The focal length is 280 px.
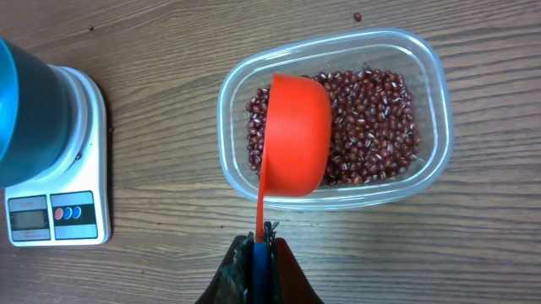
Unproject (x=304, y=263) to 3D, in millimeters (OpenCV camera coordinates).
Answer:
(34, 105, 253)

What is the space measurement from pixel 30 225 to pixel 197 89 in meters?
0.27

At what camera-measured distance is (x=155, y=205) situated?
1.008 ft

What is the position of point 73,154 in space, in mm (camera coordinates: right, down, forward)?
(-220, 5, 308)

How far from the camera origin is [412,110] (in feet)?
0.68

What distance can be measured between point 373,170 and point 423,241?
3.33 inches

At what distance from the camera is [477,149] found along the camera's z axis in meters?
0.22

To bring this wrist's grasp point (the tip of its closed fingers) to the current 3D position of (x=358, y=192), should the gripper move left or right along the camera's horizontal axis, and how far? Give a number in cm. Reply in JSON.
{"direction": "right", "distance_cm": 6.0}

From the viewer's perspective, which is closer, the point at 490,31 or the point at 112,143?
the point at 490,31

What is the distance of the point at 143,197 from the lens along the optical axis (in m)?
0.31

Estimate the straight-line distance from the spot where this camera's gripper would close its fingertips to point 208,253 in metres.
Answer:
0.21

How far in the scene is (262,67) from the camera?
0.21 m

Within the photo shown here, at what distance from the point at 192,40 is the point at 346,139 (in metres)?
0.22

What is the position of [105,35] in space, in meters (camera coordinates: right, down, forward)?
(-0.215, -0.152, 0.358)

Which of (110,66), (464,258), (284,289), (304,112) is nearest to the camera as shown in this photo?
(284,289)

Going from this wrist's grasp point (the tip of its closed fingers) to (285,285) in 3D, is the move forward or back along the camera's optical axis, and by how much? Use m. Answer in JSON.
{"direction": "back", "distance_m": 0.034}

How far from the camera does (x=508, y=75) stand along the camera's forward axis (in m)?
0.22

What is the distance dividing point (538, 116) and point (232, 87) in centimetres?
24.0

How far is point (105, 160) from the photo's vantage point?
32.1 cm

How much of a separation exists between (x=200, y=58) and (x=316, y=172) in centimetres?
24.2

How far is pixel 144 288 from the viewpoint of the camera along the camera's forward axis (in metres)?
0.30

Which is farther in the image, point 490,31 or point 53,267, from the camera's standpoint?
point 53,267

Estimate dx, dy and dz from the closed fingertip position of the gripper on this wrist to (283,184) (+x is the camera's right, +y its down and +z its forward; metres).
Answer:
(0.007, -0.020, 0.026)

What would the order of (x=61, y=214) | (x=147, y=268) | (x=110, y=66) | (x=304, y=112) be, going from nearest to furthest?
(x=304, y=112)
(x=147, y=268)
(x=61, y=214)
(x=110, y=66)

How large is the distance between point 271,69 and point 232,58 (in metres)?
0.10

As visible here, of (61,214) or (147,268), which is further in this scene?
(61,214)

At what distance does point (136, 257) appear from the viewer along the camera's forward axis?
1.011ft
